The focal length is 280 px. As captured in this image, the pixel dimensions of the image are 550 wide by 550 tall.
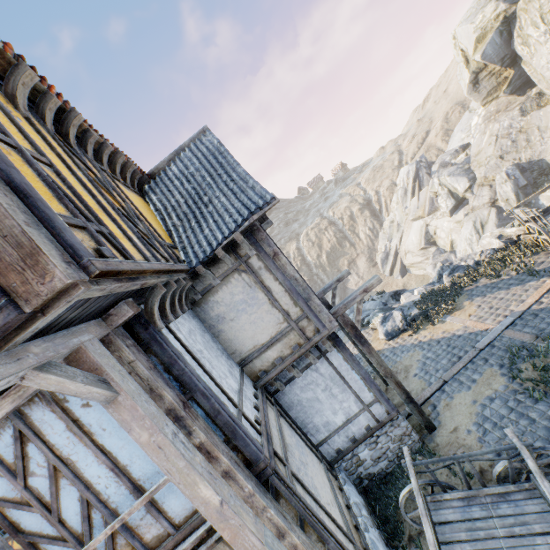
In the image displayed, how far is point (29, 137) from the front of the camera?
2.98m

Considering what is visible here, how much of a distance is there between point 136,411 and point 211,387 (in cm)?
139

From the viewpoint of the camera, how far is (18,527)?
3690 millimetres

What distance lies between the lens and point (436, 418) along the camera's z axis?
7522 millimetres

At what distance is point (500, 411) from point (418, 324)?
5009mm

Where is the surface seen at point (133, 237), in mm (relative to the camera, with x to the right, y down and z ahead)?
(-1923, -506, 3868)

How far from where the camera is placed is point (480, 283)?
1112 cm

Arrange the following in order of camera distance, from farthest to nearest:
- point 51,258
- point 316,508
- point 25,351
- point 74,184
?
point 316,508 → point 74,184 → point 25,351 → point 51,258

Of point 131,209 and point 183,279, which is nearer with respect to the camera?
point 131,209

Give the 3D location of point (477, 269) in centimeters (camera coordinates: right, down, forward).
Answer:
(851, -23, 1179)

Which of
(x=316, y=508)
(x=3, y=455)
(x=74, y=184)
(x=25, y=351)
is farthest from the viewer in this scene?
(x=316, y=508)

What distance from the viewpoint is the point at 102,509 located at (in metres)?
3.75

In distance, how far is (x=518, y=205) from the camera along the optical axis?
10.7 m

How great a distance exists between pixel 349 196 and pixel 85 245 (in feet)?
226

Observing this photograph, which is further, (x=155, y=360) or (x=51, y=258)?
(x=155, y=360)

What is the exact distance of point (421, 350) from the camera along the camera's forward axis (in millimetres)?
10189

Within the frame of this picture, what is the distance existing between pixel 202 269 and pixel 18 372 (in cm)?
384

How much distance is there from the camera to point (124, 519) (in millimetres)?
3549

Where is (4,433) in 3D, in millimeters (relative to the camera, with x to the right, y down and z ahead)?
(-3447, 2016, 3648)

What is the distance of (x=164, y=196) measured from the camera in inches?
286

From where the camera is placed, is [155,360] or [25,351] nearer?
[25,351]

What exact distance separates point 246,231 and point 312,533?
5.21m

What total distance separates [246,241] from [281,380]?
3.54 metres
